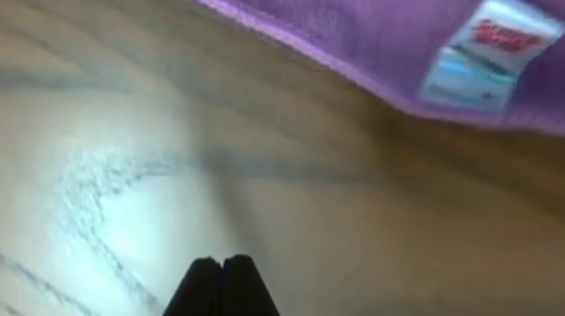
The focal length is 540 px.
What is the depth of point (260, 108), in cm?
16.1
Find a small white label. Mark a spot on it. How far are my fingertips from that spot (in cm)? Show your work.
Where the fingertips would meet: at (217, 300), depth ≈ 9.5 cm
Small white label: at (507, 35), depth ≈ 14.4 cm
Forward = object depth - fingertip depth = 14.4 - 9.5 = 4.9 cm
Right of the fingertips ≈ 7.8 cm
Down from the fingertips ≈ -5.3 cm
Distance = √(forward² + right² + down²) = √(4.9² + 7.8² + (-5.3)²) = 10.6 cm
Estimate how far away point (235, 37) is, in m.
0.161
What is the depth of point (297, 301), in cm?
16.5
